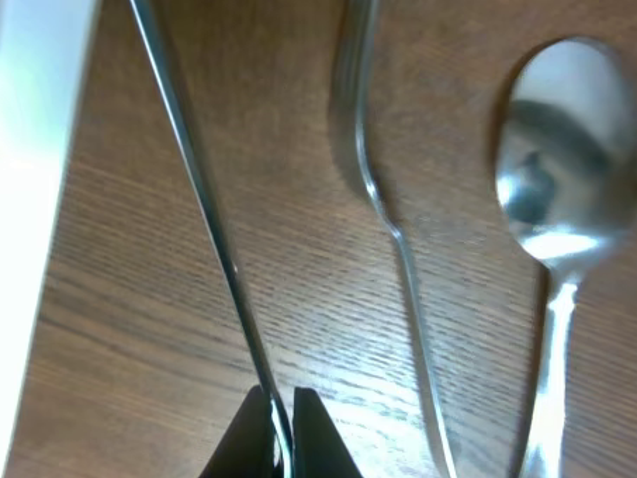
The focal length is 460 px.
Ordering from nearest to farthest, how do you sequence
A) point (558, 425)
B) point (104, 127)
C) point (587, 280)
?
point (104, 127) → point (587, 280) → point (558, 425)

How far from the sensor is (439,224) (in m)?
0.156

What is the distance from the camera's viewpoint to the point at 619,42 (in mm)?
138

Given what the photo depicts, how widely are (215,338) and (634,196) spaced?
15.0 cm

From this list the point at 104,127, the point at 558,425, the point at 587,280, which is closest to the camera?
the point at 104,127

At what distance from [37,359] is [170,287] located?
66 millimetres

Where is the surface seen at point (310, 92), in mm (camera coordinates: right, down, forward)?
(-3, -45, 140)

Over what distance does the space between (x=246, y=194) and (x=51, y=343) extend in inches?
3.92

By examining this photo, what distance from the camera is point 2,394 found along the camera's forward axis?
0.120 metres

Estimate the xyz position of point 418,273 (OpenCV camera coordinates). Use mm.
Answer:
(34, 12, 162)

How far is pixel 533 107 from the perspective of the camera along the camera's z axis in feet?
0.469

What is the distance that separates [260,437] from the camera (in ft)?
0.228

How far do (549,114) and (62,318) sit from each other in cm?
18.1

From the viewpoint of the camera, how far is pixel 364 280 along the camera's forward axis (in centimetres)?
16.2

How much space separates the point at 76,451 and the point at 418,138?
0.189 meters

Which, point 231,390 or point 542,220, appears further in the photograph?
point 231,390

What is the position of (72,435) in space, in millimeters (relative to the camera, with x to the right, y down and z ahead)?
(-105, 84, 185)

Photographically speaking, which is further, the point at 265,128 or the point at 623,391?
the point at 623,391

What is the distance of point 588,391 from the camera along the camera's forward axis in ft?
0.593

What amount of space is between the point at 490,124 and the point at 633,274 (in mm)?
75

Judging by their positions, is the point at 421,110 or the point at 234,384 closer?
the point at 421,110

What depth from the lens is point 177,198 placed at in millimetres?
150

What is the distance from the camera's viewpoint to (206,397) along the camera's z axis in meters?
0.179
